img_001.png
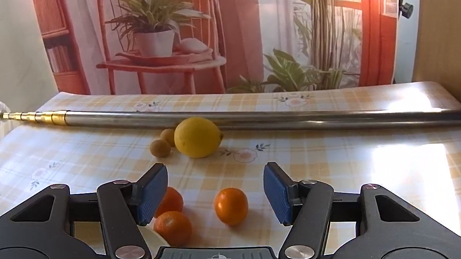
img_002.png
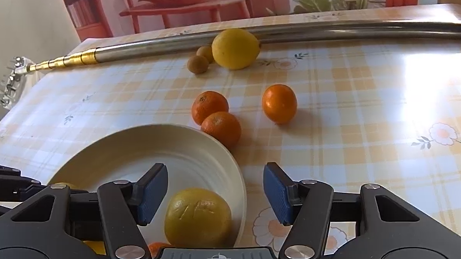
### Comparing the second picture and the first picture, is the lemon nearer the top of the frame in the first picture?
no

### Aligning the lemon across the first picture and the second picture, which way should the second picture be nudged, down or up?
down

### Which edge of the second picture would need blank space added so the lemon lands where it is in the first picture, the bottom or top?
top

